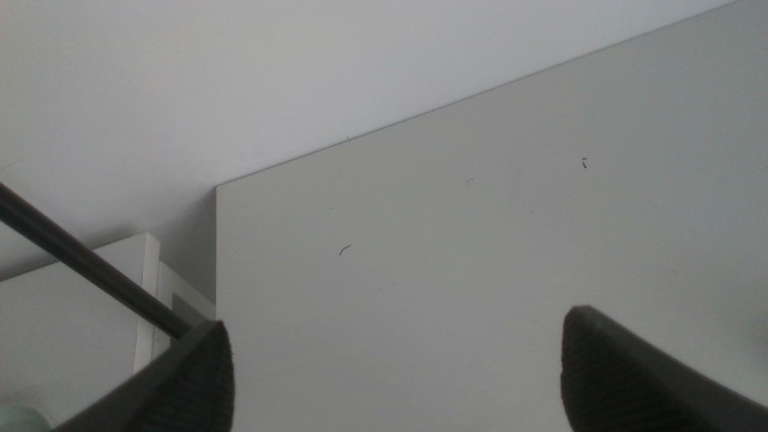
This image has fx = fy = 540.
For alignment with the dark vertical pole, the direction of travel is left.
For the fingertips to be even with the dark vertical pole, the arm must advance 22.0 centimetres.
